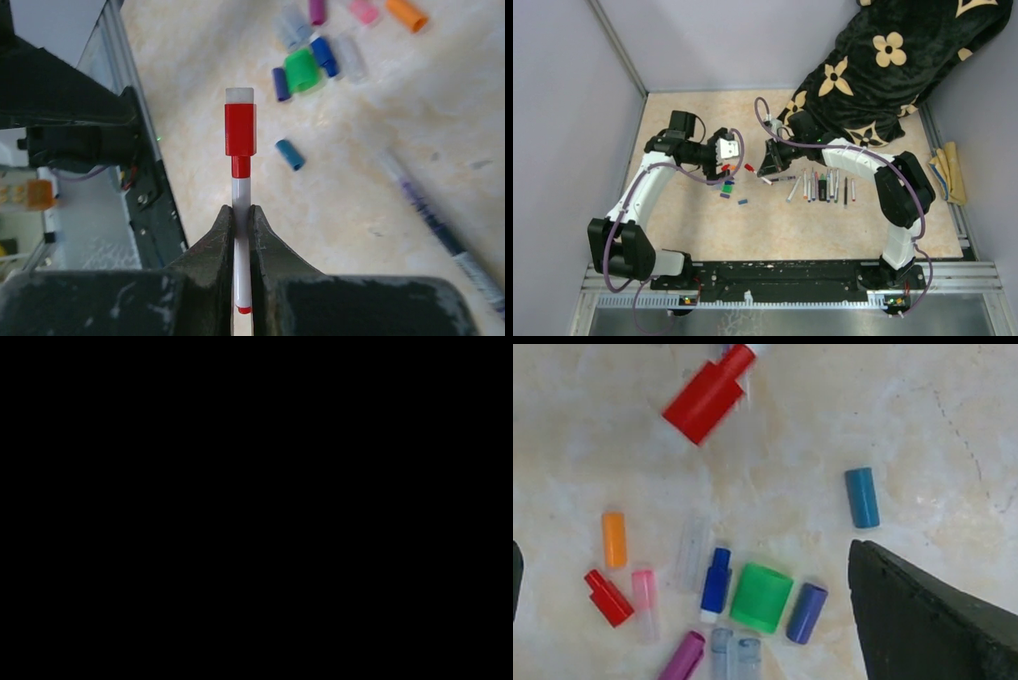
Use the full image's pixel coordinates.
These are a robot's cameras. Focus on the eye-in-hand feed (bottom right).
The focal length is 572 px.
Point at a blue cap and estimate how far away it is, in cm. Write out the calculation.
Pixel: (862, 495)
Edges: (857, 468), (867, 529)
Size in pixels = sqrt((867 - 857)**2 + (529 - 468)**2) = 62 px
Real size ~ 3.1 cm
Depth = focal length * real size / size in pixels = 572 * 3.1 / 62 = 28.6 cm
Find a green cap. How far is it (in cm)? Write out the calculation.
Pixel: (761, 597)
Edges: (749, 627), (770, 568)
Size in pixels = sqrt((770 - 749)**2 + (627 - 568)**2) = 63 px
Real size ~ 3.3 cm
Depth = focal length * real size / size in pixels = 572 * 3.3 / 63 = 30.0 cm
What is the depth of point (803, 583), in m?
0.30
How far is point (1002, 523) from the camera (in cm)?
27.7
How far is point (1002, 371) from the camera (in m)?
0.28
